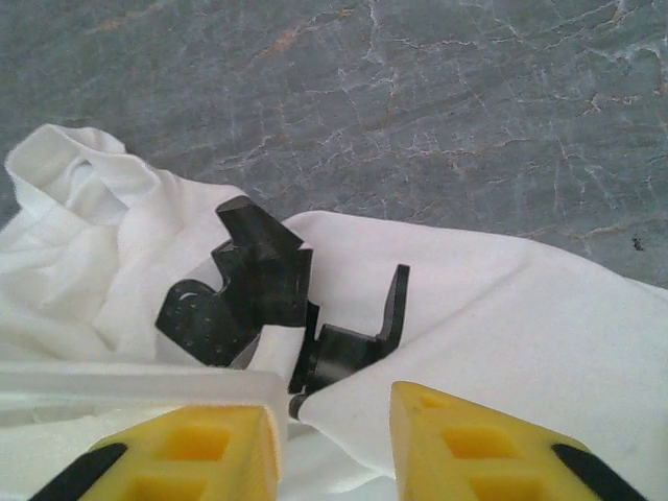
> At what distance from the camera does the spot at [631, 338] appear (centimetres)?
16.3 cm.
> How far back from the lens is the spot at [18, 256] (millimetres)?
Its depth is about 224 mm.
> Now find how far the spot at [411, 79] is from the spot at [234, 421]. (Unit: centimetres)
Around 22.2 cm.
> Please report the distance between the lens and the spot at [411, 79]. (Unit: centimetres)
Looks like 24.0 cm.
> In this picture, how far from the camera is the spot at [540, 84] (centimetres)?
It's about 21.8 cm away.
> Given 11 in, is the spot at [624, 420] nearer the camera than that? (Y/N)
Y
